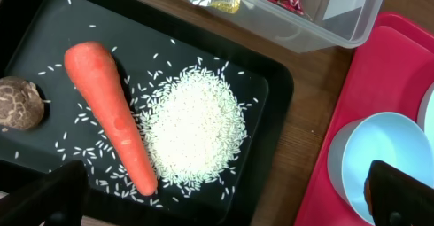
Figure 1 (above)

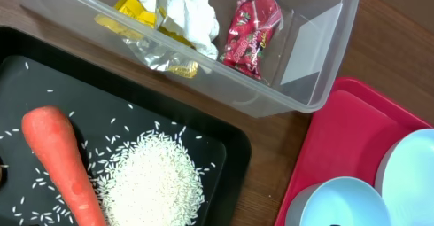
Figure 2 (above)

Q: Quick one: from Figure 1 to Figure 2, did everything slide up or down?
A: down
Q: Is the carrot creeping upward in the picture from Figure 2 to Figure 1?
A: yes
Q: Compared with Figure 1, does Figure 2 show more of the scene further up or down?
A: up
